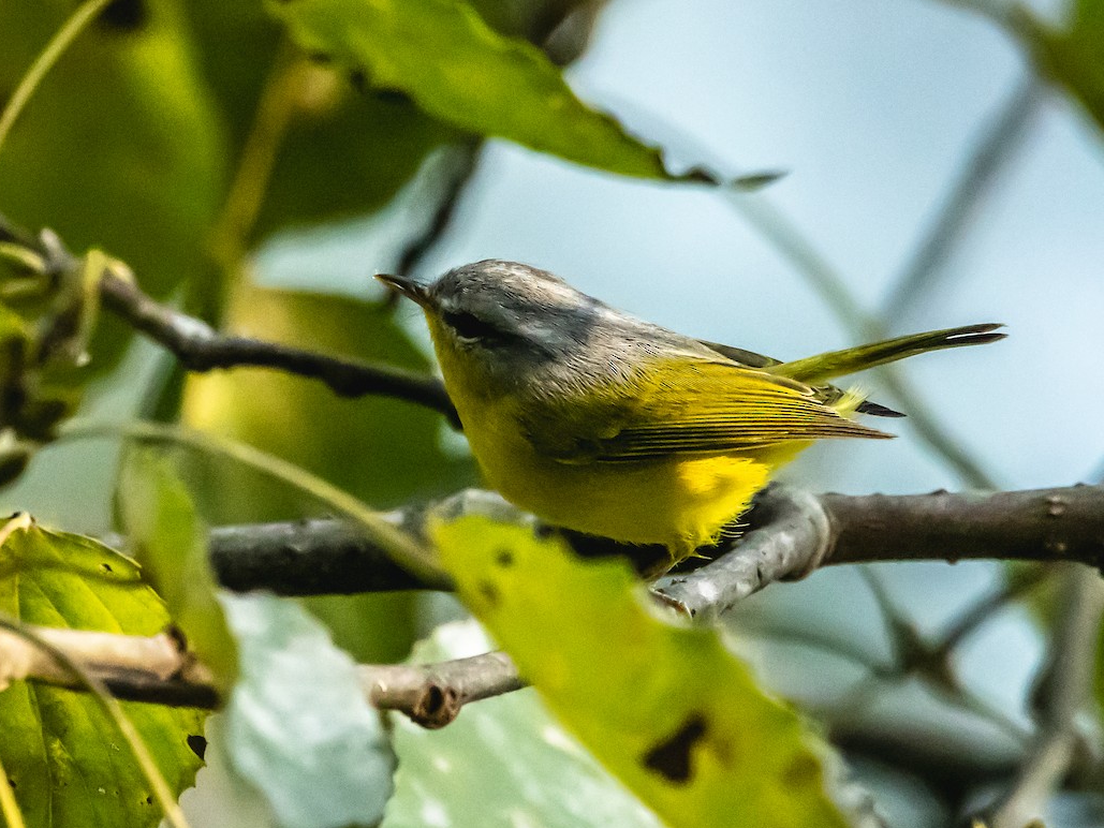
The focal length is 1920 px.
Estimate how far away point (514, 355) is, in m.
0.340
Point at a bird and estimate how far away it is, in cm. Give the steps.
Position in the image: (633, 403)
Edges: (442, 373), (891, 434)
Apparent size = √((891 - 442)² + (434 - 373)²) = 453 px
True size ≈ 7.9 cm
Distance from the camera = focal length · true size / apparent size = 1920 · 7.9 / 453 = 33.5 cm
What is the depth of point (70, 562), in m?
0.225
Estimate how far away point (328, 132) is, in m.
0.337
